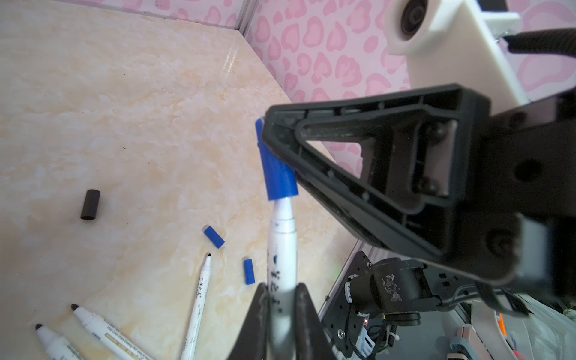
Operator: Identify whichever of pixel x=485, y=120 and pixel x=88, y=257 lies farther from the camera. Return JSON.
Robot: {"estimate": "pixel x=88, y=257"}
Operator: Need to know how much deeper pixel x=299, y=82 is than pixel x=515, y=96. In meters, please. Return JSON.
Robot: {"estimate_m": 0.585}
Operator: I need to know which of pixel x=318, y=158 and pixel x=56, y=204 is farther from the camera. Return JSON.
Robot: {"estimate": "pixel x=56, y=204"}
Operator: the depth at pixel x=143, y=227 (meters)? Return JSON.
Robot: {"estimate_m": 0.278}
Operator: What is the Euclidean distance between pixel x=143, y=227 and pixel x=515, y=96 (meters)? Return JSON.
Robot: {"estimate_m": 0.361}
